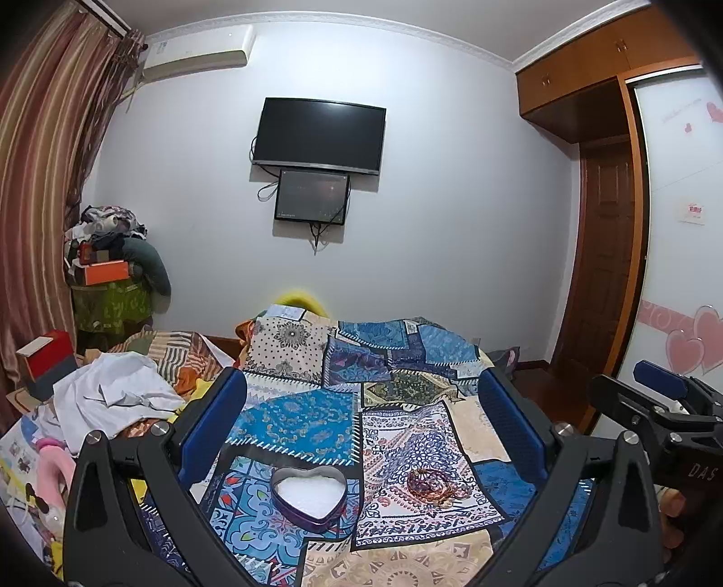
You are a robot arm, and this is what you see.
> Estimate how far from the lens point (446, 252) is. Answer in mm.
1704mm
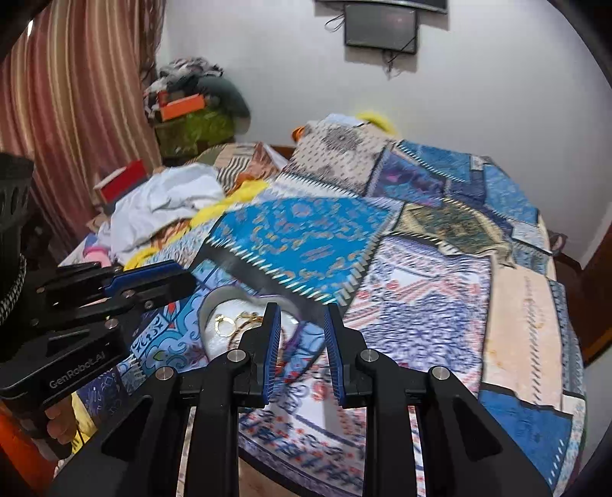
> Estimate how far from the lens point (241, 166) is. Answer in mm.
952mm
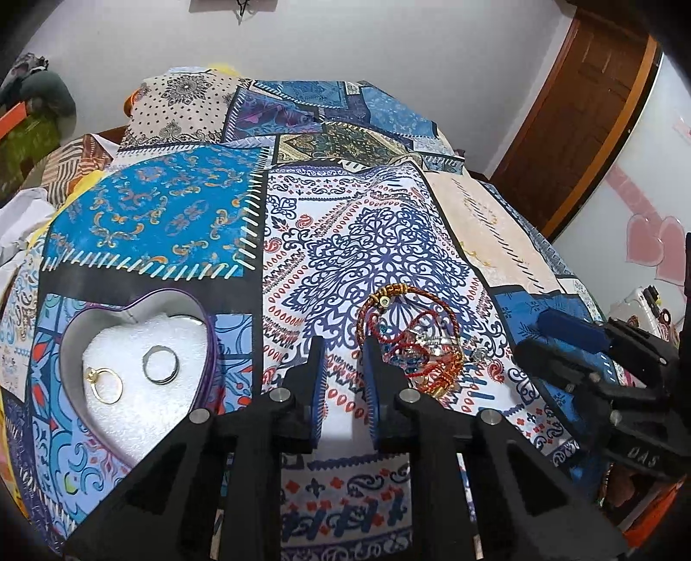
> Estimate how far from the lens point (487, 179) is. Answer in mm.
1974mm
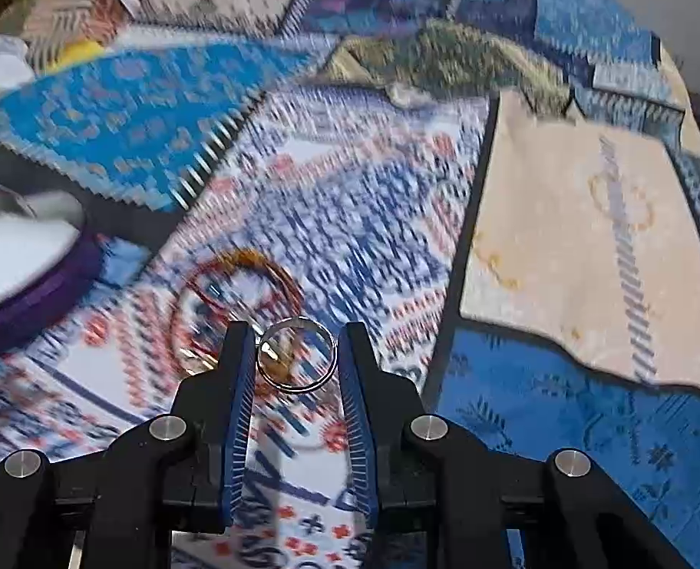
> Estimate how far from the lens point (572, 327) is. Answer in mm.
197mm
